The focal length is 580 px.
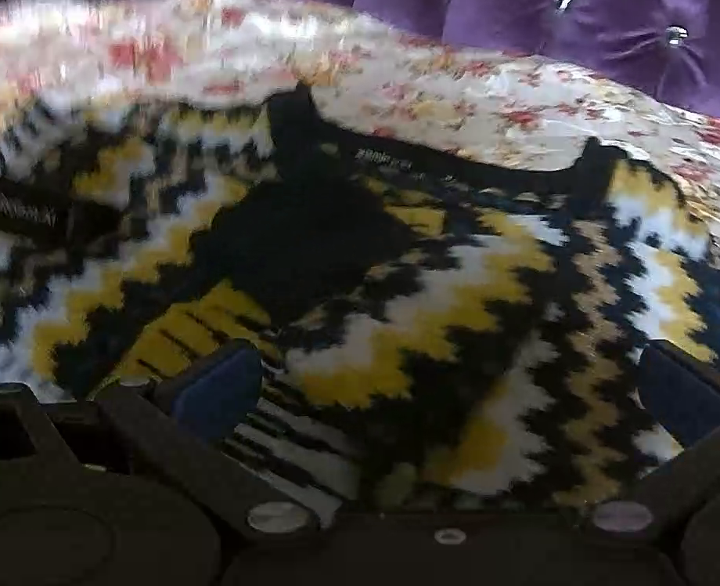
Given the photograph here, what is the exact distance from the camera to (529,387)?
0.17 meters

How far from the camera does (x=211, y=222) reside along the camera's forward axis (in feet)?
0.71

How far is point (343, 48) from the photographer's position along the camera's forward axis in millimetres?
391

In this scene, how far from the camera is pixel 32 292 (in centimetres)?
18.2

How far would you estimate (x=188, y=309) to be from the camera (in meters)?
0.18

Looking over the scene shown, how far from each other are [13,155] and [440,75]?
269 mm

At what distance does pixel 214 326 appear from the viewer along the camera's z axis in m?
0.18

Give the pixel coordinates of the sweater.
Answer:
[447, 294]

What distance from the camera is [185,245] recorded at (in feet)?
0.68

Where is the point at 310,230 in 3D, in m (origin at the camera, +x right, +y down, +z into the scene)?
(-0.018, -0.022, 0.213)

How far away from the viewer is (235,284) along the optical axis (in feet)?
0.63

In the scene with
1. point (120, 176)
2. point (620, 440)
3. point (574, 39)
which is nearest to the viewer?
point (620, 440)

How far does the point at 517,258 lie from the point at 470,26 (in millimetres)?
329

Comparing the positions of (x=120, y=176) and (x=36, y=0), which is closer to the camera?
(x=120, y=176)

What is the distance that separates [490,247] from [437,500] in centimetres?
9.7

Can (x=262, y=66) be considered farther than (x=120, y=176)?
Yes

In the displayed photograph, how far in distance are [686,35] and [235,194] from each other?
14.02 inches

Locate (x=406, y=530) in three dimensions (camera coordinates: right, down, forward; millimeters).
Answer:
(4, 26, 60)
